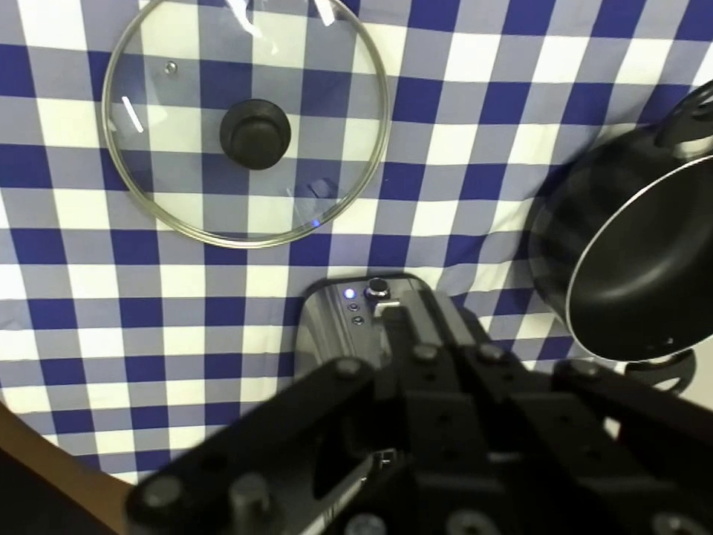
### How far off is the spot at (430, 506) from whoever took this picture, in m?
The depth of the spot at (430, 506) is 0.080 meters.

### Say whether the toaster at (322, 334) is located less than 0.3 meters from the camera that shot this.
no

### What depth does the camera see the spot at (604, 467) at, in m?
The z-distance from the camera to the spot at (604, 467) is 0.089 meters.

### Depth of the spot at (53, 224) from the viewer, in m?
The distance between the lens and the spot at (53, 224) is 0.484 meters.

